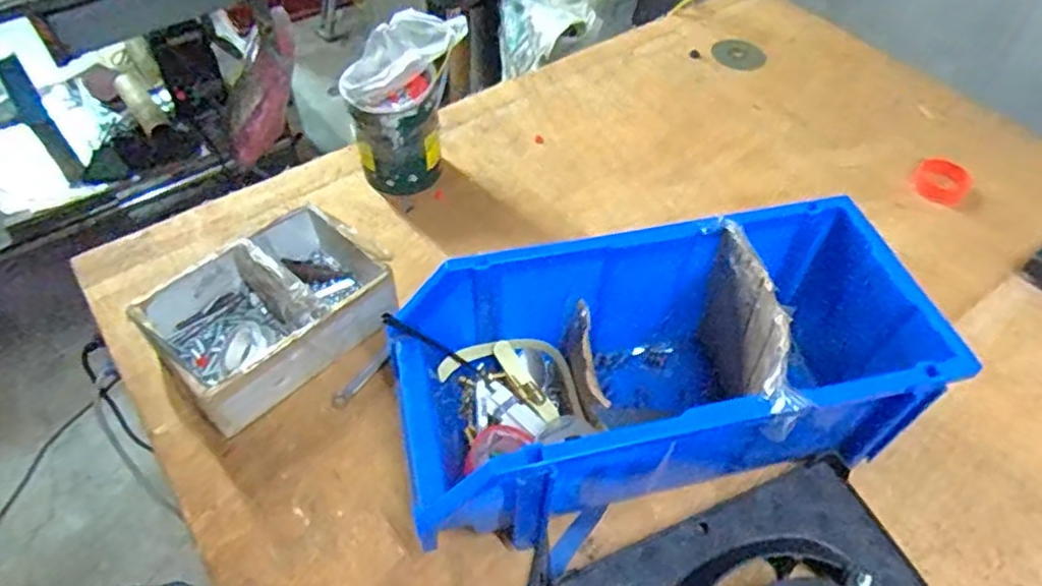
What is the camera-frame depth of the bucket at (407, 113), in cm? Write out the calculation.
Edge pixels: (413, 9), (378, 192)
Physical size parallel to the image plane ≈ 23.4 cm
Size in pixels = √((413 − 378)² + (192 − 9)²) = 186 px
Focal length ≈ 660 px
Depth = focal length × physical size / size in pixels = 660 × 23.4 / 186 = 83.0 cm
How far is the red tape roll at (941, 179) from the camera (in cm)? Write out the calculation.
Edge pixels: (915, 168), (967, 194)
Physical size parallel to the image plane ≈ 8.0 cm
Size in pixels = √((967 − 915)² + (194 − 168)²) = 58 px
Depth = focal length × physical size / size in pixels = 660 × 8.0 / 58 = 91.0 cm
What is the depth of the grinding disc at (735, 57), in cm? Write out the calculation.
Edge pixels: (711, 48), (766, 61)
Physical size parallel to the image plane ≈ 9.5 cm
Size in pixels = √((766 − 711)² + (61 − 48)²) = 57 px
Depth = focal length × physical size / size in pixels = 660 × 9.5 / 57 = 110.0 cm
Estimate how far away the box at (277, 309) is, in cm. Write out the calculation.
Edge pixels: (170, 372), (356, 235)
Physical size parallel to the image plane ≈ 24.3 cm
Size in pixels = √((356 − 170)² + (372 − 235)²) = 231 px
Depth = focal length × physical size / size in pixels = 660 × 24.3 / 231 = 69.4 cm
